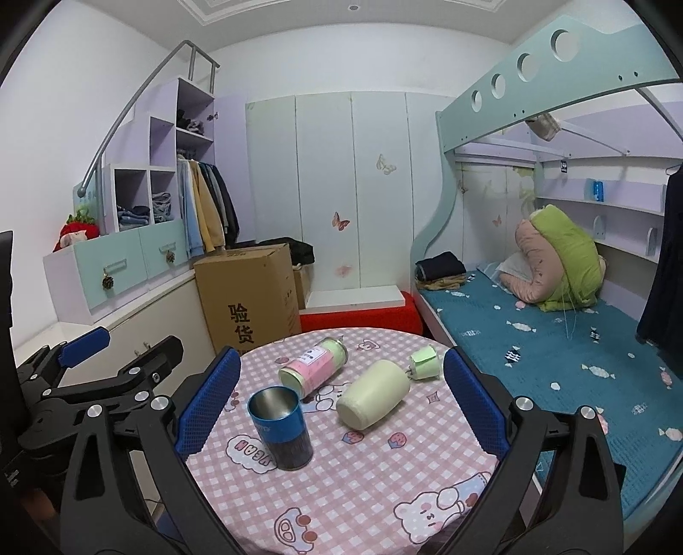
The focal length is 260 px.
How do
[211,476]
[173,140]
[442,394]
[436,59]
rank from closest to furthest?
[211,476], [442,394], [173,140], [436,59]

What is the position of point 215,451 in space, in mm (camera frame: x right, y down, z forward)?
(-197, 275, 305)

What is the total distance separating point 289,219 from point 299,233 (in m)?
0.13

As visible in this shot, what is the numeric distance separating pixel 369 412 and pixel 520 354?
2.863 ft

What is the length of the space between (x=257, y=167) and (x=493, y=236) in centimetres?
186.7

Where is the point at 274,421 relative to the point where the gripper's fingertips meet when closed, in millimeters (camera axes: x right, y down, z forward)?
(-77, 128, 125)

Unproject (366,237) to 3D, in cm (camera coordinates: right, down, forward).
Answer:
(17.3, -26.8, 185.2)

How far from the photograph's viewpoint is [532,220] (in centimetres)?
132.3

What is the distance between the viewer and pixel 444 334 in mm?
1209

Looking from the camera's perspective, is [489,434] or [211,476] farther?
[211,476]

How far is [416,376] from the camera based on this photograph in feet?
1.46

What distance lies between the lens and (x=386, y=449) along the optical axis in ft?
1.02

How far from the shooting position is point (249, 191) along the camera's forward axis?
66.81 inches

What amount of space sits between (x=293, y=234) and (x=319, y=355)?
148.1 centimetres

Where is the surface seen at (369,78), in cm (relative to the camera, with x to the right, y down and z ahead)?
(19.7, -143.8, 152.1)

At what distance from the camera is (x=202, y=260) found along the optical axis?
1224 mm

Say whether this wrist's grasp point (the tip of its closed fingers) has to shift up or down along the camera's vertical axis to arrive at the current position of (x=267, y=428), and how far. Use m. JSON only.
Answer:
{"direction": "down", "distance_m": 0.140}

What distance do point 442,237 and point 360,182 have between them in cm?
71.9

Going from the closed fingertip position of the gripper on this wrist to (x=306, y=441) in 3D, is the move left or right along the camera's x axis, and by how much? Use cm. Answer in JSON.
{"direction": "left", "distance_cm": 4.7}

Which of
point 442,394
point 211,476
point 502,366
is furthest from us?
point 502,366

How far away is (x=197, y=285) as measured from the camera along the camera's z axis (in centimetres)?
121.5

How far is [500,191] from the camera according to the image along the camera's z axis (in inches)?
67.22

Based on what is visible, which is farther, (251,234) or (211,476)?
(251,234)

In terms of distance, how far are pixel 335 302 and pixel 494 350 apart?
3.370 ft

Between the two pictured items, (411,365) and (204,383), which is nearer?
(204,383)

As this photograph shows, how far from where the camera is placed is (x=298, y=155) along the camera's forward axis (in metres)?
1.69

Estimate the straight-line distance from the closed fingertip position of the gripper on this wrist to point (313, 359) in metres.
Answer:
0.35
